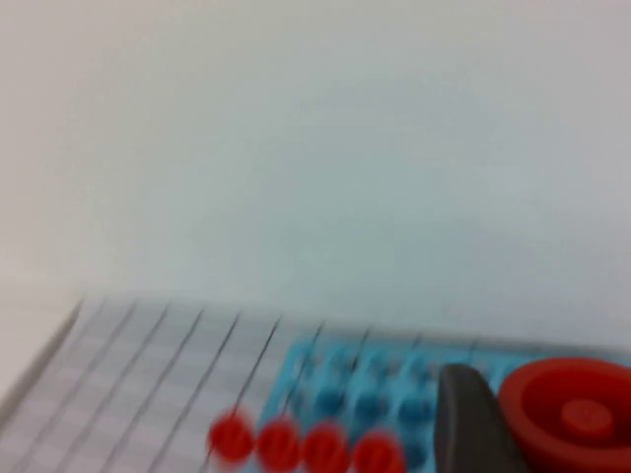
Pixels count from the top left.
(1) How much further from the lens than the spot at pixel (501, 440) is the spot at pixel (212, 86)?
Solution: The spot at pixel (212, 86) is 31.7 cm farther back.
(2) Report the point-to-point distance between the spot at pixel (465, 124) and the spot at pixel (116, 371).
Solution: About 41.0 cm, straight-line.
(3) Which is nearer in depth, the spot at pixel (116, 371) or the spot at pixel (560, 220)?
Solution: The spot at pixel (560, 220).
